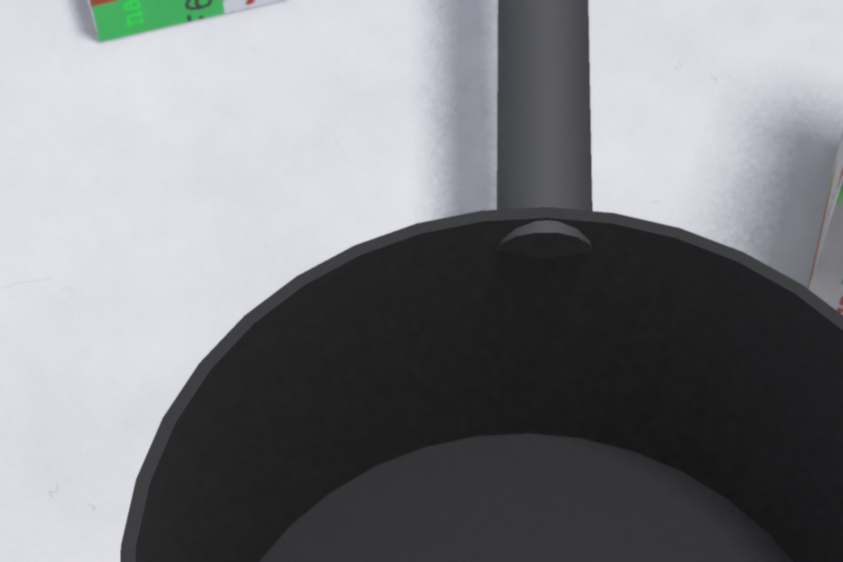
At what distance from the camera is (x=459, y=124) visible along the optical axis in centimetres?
53.2

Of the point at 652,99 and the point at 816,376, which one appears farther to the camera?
the point at 652,99

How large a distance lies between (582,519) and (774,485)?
5.0 centimetres

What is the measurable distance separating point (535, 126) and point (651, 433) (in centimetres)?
9.5

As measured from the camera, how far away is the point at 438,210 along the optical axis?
1.684 ft

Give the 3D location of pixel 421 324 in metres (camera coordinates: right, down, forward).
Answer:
(0.000, 0.010, 0.419)

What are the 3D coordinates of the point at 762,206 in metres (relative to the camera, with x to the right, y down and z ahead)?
(0.099, -0.021, 0.514)

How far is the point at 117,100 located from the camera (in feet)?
1.763

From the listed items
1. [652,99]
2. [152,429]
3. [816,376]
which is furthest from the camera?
[652,99]

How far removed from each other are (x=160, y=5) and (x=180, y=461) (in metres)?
0.214

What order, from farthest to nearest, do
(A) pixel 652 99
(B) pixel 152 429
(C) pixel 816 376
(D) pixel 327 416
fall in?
(A) pixel 652 99
(B) pixel 152 429
(D) pixel 327 416
(C) pixel 816 376

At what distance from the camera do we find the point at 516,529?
0.450 meters

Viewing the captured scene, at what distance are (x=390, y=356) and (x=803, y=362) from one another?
97 mm

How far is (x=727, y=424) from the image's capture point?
1.416 ft

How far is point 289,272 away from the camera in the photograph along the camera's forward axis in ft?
1.643

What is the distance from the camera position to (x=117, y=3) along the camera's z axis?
53.9 centimetres

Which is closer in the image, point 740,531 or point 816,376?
point 816,376

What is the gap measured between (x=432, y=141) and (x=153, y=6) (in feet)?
0.319

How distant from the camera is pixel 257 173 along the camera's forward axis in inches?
20.52

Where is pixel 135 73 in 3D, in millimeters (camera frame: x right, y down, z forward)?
(-88, -64, 544)

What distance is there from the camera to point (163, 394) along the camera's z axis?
1.569 ft

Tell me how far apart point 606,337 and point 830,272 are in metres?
0.084
